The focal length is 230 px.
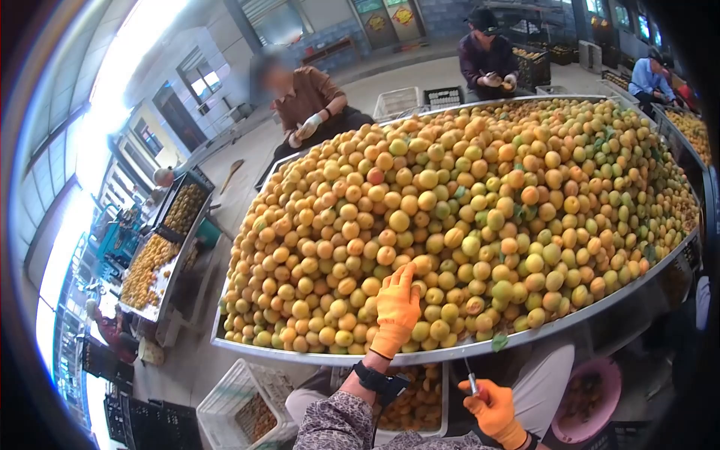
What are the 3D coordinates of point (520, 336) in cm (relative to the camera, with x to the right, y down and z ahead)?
(31.3, 23.0, 35.6)

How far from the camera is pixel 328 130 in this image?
3.956 feet

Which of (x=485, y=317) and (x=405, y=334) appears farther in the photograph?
(x=485, y=317)

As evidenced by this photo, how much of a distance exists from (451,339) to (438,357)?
2.07 inches

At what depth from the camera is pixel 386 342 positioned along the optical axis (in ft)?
1.17

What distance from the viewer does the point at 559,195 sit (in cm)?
41.4

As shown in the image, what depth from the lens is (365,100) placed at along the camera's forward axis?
7.197 feet

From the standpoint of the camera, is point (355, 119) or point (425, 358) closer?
point (425, 358)

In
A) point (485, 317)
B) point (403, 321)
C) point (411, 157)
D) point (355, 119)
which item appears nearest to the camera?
point (403, 321)

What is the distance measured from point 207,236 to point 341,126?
1.50 metres

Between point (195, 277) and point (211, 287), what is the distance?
0.54m

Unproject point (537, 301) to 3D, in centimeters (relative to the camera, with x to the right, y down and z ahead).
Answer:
(35.1, 16.1, 36.5)

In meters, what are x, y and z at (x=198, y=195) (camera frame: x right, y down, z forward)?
(-1.184, -0.201, 1.262)

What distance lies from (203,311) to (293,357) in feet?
4.15

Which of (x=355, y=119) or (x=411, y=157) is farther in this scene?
(x=355, y=119)

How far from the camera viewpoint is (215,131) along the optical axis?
361.3cm

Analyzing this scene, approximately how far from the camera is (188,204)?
1.22 metres

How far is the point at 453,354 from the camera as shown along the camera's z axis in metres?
0.40

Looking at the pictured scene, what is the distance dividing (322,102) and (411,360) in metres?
1.31

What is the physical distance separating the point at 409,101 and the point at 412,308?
6.369 feet

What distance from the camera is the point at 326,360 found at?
18.88 inches

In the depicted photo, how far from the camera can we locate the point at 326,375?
24.88 inches

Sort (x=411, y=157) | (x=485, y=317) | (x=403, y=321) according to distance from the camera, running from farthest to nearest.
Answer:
(x=411, y=157), (x=485, y=317), (x=403, y=321)
